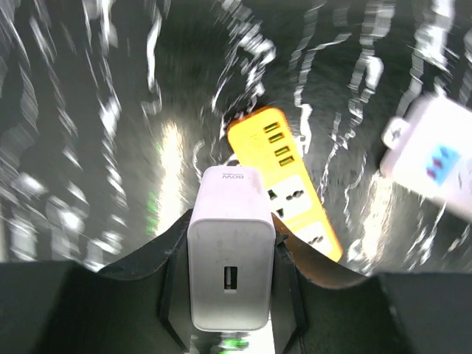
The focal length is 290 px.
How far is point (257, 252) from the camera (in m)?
0.104
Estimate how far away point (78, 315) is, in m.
0.035
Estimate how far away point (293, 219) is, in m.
0.257
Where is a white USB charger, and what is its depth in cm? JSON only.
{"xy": [231, 231], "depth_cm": 10.2}
